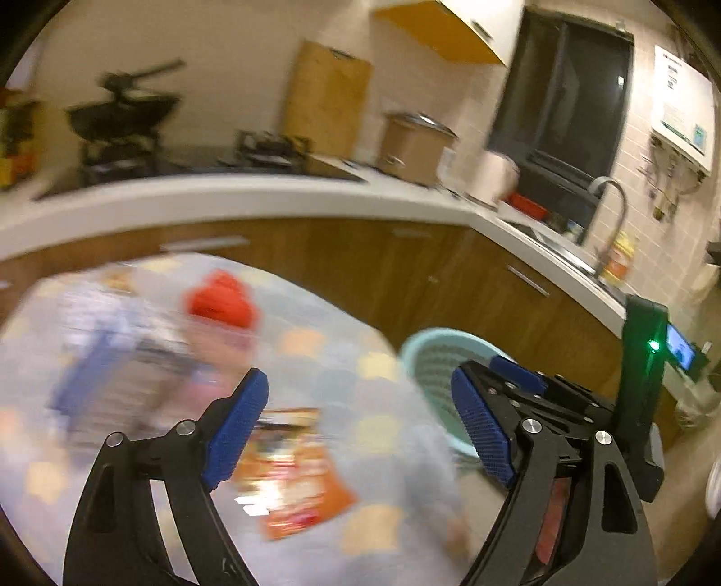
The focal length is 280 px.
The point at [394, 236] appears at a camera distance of 68 cm.
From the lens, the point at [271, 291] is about 37 cm away.
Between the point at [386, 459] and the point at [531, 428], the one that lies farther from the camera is the point at [386, 459].
